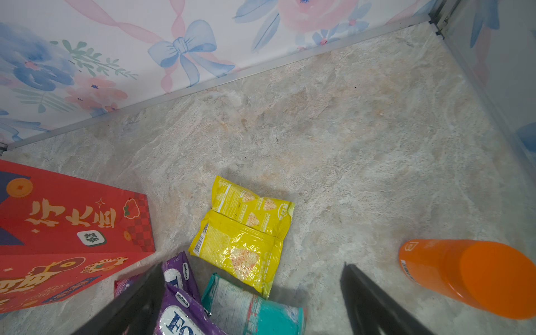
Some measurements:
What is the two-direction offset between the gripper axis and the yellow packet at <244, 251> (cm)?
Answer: Left by 1.1 centimeters, down by 13.8 centimeters.
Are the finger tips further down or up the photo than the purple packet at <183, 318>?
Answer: Up.
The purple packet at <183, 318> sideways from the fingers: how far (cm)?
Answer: Left by 8.9 centimeters.
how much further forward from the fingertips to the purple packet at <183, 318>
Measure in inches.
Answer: 2.9 inches.
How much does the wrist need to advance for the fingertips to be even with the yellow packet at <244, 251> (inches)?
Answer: 5.2 inches.
